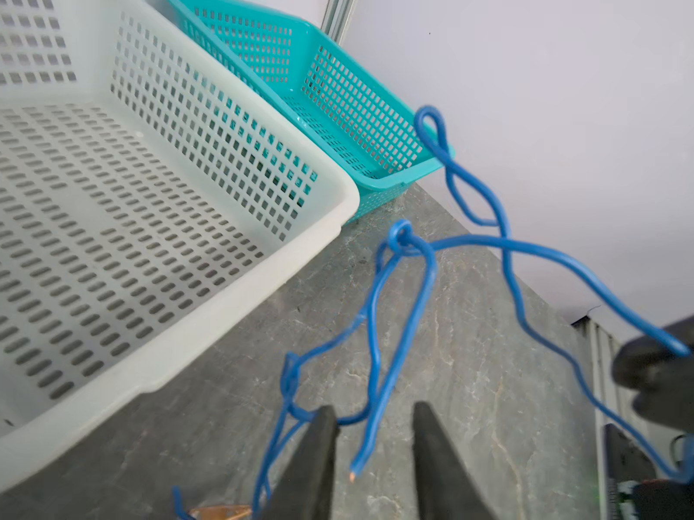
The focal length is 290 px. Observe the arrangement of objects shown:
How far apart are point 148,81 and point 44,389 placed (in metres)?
0.270

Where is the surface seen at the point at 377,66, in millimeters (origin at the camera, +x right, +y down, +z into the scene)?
(63, -364, 580)

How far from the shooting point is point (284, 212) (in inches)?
11.45

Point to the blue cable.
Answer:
(466, 243)

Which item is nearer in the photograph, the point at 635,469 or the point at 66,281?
the point at 66,281

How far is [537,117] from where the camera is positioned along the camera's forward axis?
45.8 centimetres

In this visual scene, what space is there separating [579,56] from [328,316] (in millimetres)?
502

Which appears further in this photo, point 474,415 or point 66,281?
point 474,415

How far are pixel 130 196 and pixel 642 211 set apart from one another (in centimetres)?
67.5

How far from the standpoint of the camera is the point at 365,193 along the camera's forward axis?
29.0cm

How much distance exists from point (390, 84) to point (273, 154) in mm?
414

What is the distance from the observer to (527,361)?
1.235 ft

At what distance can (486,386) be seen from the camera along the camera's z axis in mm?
321

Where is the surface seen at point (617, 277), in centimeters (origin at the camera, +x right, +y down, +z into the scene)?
(47.2, 2.9, 47.6)

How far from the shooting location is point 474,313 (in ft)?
1.278

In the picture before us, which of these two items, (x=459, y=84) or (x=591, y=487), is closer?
(x=591, y=487)

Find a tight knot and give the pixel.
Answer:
(399,234)

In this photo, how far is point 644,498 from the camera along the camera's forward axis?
0.277m

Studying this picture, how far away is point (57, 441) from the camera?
100 mm
